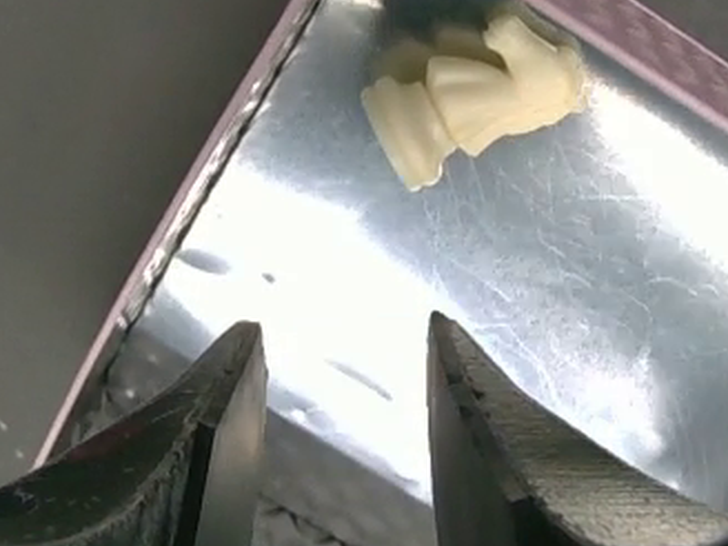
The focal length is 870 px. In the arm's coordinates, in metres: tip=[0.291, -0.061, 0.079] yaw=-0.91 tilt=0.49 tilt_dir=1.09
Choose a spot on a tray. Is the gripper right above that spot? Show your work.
Tray: pixel (702, 100)
Where the gripper would land: (406, 199)
Gap right in the picture ≈ 0.053 m
Gap up in the picture ≈ 0.041 m
Picture right, in the arm's axes = (cos(yaw), sin(yaw)) = (cos(-0.91), sin(-0.91)) = (0.614, -0.790)
Picture up, in the arm's axes = (-sin(yaw), cos(yaw)) = (0.790, 0.614)
Move = gap right * picture right + gap up * picture up = 0.053 * (0.614, -0.790) + 0.041 * (0.790, 0.614) = (0.065, -0.017) m
Goal = tip + move = (0.291, -0.061) + (0.065, -0.017) = (0.356, -0.078) m
Distance to move = sqrt(0.065^2 + (-0.017)^2) = 0.067 m
Lined up (within 0.02 m)? 0.067 >= 0.02, so no
